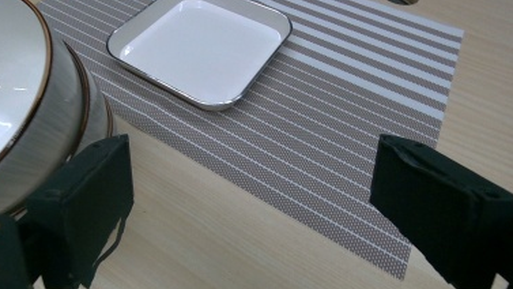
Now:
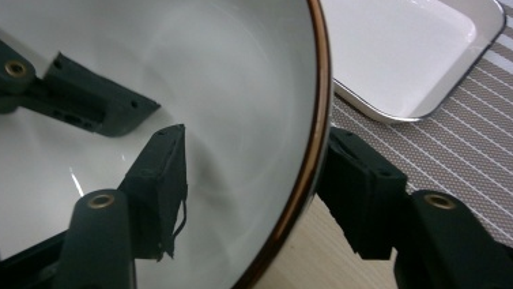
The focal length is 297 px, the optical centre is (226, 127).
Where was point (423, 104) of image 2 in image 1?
[240, 91]
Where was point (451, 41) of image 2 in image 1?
[262, 46]
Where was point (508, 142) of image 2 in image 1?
[300, 107]
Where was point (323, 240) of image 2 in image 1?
[167, 201]
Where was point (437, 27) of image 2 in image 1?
[253, 38]
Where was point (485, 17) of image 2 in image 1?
[281, 25]
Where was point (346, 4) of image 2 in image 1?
[186, 31]
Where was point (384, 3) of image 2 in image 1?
[215, 26]
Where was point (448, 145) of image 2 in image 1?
[260, 116]
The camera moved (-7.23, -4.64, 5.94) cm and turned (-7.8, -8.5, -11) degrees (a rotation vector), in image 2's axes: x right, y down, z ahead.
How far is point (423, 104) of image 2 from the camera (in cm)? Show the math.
Match in image 1: (240, 91)
Lens distortion: small
Without the rotation = (240, 91) rotated by (7.8, 8.5, 11) degrees = (297, 56)
Disparity in x = 297 - 423 = -126 px
Pixels from centre = 297 - 226 = 71 px
Depth = (focal length * move right - pixels from centre * move ahead) / disparity = (297 * (-7.23) - 71 * 5.94) / (-126) = (-2147.31 - 421.74) / (-126) = -2569.05 / (-126) = 20.4 cm
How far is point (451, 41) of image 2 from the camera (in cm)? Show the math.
Match in image 1: (262, 46)
Lens distortion: small
Without the rotation = (262, 46) rotated by (7.8, 8.5, 11) degrees = (331, 11)
Disparity in x = 331 - 451 = -120 px
Pixels from centre = 331 - 226 = 105 px
Depth = (focal length * move right - pixels from centre * move ahead) / disparity = (297 * (-7.23) - 105 * 5.94) / (-120) = (-2147.31 - 623.7) / (-120) = -2771.01 / (-120) = 23.1 cm
